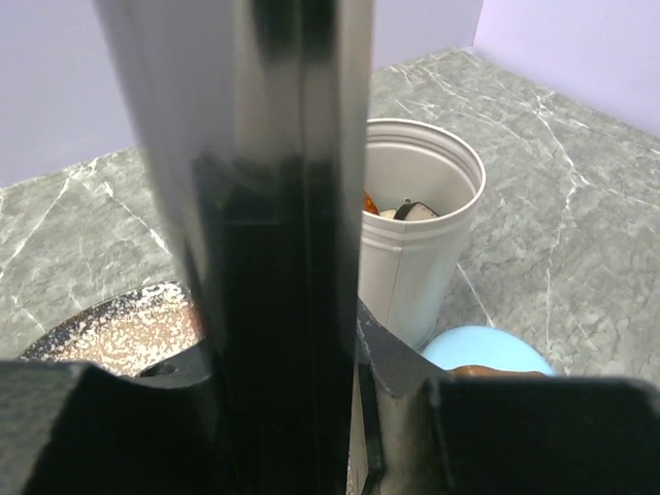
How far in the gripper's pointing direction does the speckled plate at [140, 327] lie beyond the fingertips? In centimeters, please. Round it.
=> Approximately 8 cm.
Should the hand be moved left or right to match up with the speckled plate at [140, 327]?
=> Left.
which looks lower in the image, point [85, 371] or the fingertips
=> Point [85, 371].
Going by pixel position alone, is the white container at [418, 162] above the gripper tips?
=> Yes.
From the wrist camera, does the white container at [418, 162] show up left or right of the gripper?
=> Right.
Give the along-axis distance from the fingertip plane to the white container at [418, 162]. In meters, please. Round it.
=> Approximately 0.16 m.
